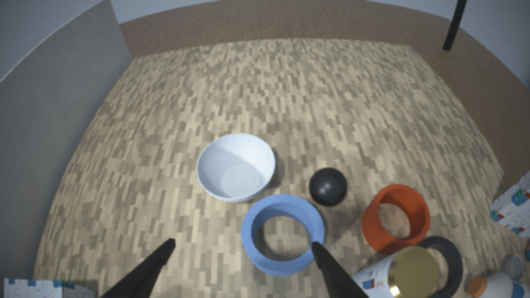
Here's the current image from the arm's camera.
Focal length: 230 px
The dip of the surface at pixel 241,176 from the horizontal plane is 0°.
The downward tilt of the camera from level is 51°.
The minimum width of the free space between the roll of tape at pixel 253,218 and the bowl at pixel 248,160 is 0.010m.
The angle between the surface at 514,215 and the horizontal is 90°.
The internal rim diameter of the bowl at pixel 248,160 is 0.110m.
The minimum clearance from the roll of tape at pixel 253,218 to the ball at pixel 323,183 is 0.018m.
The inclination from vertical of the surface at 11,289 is 90°.
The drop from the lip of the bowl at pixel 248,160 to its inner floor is 0.048m.
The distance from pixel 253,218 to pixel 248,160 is 0.120m.
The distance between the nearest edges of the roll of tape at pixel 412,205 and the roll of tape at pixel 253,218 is 0.067m.
